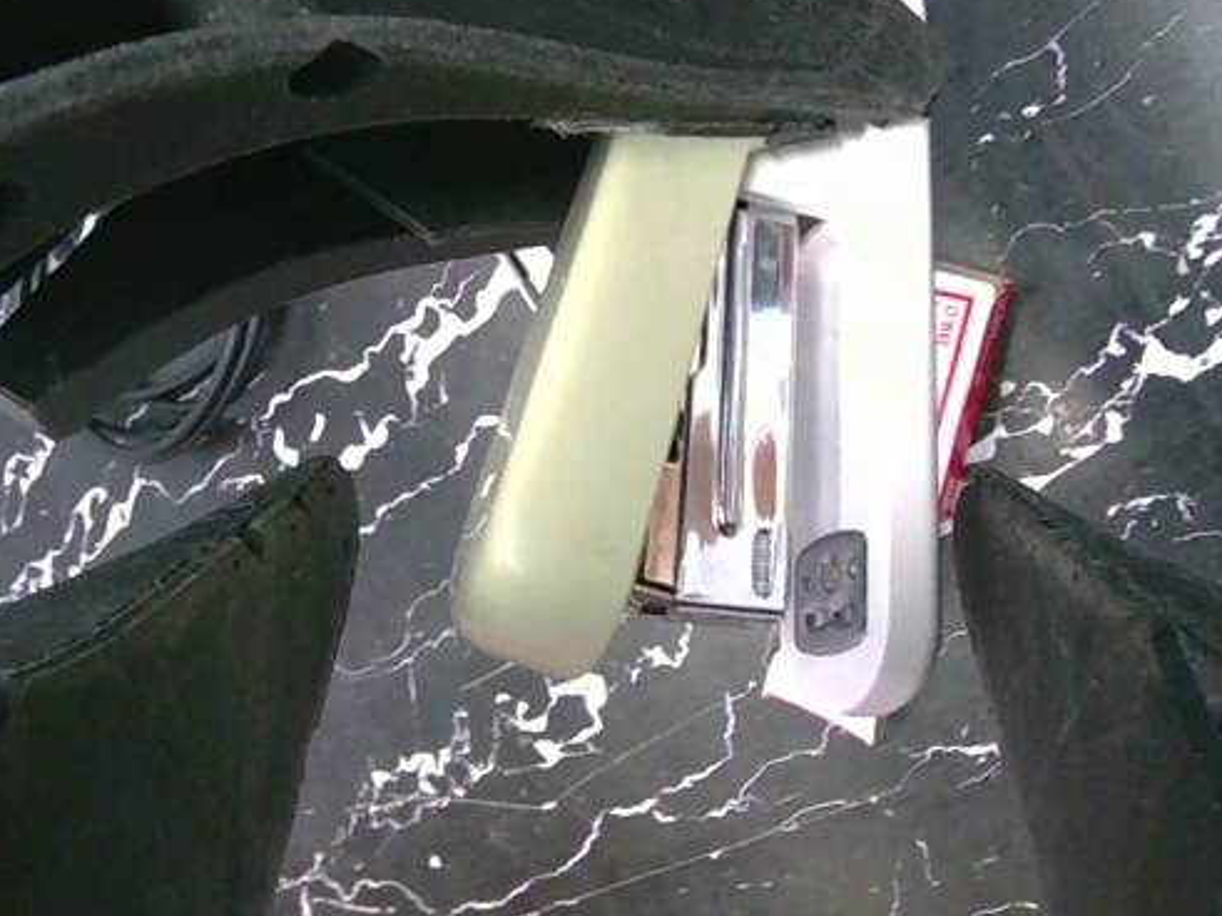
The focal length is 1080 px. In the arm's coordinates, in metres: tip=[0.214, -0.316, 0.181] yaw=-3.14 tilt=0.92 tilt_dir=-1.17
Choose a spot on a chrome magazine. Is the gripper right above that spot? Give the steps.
Chrome magazine: at (760, 416)
Where the gripper would land: (652, 479)
Error right in the image ≈ 0.019 m
Error up in the image ≈ 0.010 m
Image right, in the arm's axes = (cos(yaw), sin(yaw)) = (cos(-3.14), sin(-3.14)) = (-1.000, -0.002)
Image up, in the arm's axes = (-sin(yaw), cos(yaw)) = (0.002, -1.000)
Move = error right · image right + error up · image up = 0.019 · (-1.000, -0.002) + 0.010 · (0.002, -1.000) = (-0.019, -0.010) m
Target = tip + move = (0.214, -0.316) + (-0.019, -0.010) = (0.195, -0.326) m
Distance to move = √((-0.019)² + (-0.010)²) = 0.021 m
Lined up (within 0.02 m)? 0.021 ≥ 0.02, so no
